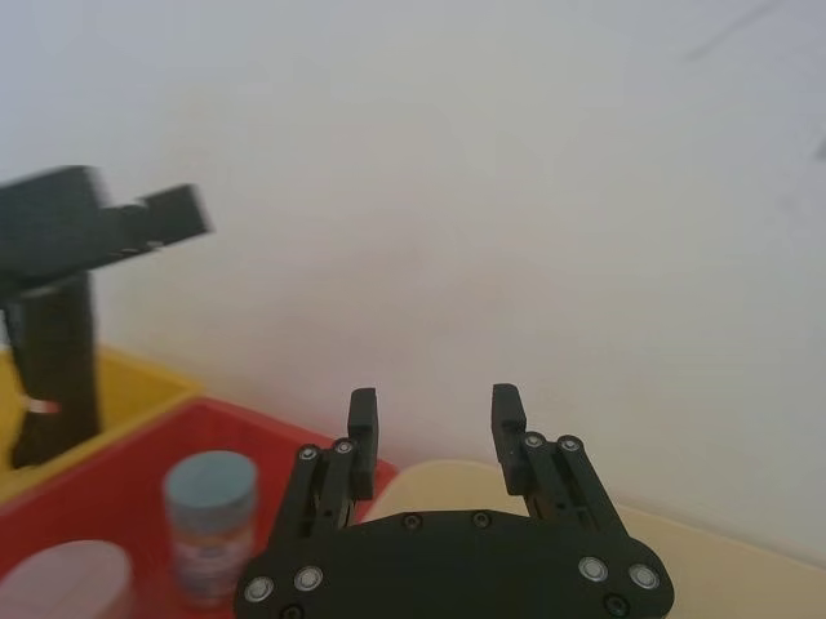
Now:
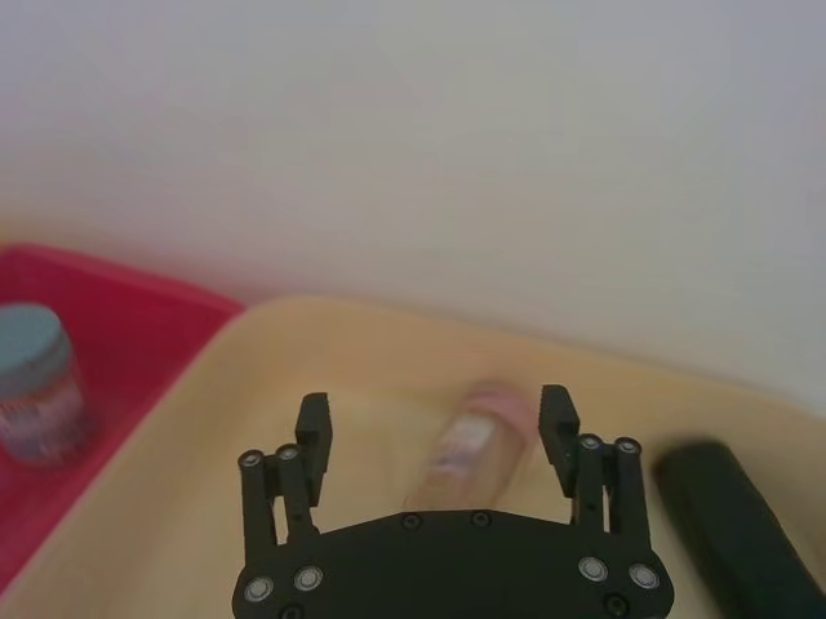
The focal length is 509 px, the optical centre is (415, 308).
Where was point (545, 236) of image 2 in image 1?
[673, 432]
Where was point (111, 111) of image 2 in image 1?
[315, 307]
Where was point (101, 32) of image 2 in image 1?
[327, 255]
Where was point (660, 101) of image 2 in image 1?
[772, 333]
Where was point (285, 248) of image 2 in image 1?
[434, 424]
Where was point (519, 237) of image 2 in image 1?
[649, 432]
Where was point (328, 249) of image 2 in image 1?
[473, 428]
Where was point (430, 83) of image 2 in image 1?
[581, 307]
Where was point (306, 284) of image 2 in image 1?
[446, 457]
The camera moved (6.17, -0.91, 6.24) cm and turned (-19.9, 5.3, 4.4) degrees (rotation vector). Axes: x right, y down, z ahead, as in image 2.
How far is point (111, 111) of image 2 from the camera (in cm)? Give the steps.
In image 1: (315, 307)
Lens distortion: small
Without the rotation = (315, 307) rotated by (19.9, -5.3, -4.4) degrees = (250, 131)
Shift in x = 250 - 111 = 139 px
Pixels from centre = 250 - 415 = -165 px
Depth = (focal length × move right - pixels from centre × move ahead) / shift = (509 × 6.17 - (-165) × 6.24) / 139 = (3140.53 - (-1029.6)) / 139 = 4170.13 / 139 = 30.0 cm
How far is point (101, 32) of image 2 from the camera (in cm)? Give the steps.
In image 1: (327, 255)
Lens distortion: small
Without the rotation = (327, 255) rotated by (19.9, -5.3, -4.4) degrees = (254, 68)
Shift in x = 254 - 101 = 153 px
Pixels from centre = 254 - 415 = -161 px
Depth = (focal length × move right - pixels from centre × move ahead) / shift = (509 × 6.17 - (-161) × 6.24) / 153 = (3140.53 - (-1004.64)) / 153 = 4145.17 / 153 = 27.1 cm
